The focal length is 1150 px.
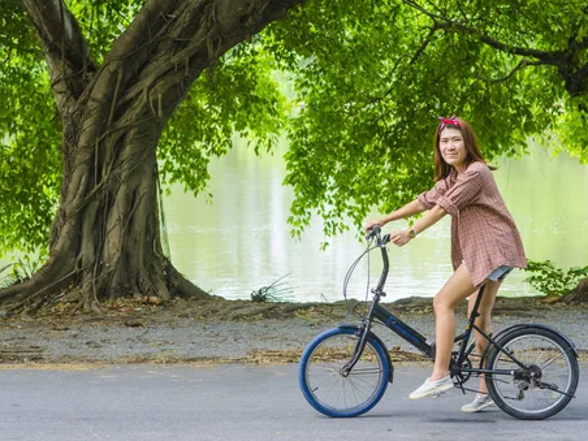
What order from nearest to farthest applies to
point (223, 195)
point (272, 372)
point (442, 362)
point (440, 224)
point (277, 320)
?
1. point (442, 362)
2. point (272, 372)
3. point (277, 320)
4. point (440, 224)
5. point (223, 195)

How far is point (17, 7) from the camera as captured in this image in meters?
16.1

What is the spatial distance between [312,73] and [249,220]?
55.3 feet

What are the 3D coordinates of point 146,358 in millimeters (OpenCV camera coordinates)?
(-1240, 1158, 9621)

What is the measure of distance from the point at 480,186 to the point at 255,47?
13.6 metres

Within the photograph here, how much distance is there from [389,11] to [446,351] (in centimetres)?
1262

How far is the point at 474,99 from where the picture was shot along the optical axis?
1812 centimetres

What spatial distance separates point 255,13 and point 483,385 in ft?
19.9

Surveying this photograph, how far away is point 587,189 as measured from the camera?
4511cm

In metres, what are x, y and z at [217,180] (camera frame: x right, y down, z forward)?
(-3.38, -1.79, 50.88)

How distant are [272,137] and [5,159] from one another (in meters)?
4.77

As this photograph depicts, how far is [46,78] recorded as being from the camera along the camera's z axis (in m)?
20.0

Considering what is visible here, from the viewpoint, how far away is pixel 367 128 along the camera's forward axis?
1840 centimetres

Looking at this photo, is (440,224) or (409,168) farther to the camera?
(440,224)

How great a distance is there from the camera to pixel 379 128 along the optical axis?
60.4 ft

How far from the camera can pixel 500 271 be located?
23.1 feet

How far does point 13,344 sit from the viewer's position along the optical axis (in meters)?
10.2

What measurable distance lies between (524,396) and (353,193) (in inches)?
489

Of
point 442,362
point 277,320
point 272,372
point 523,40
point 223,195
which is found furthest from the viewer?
point 223,195

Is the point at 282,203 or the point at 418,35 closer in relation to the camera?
the point at 418,35

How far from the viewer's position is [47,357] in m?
9.64

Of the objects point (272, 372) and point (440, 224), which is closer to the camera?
point (272, 372)

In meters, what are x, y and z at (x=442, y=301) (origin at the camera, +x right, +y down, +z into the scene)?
(0.92, 0.50, 7.05)
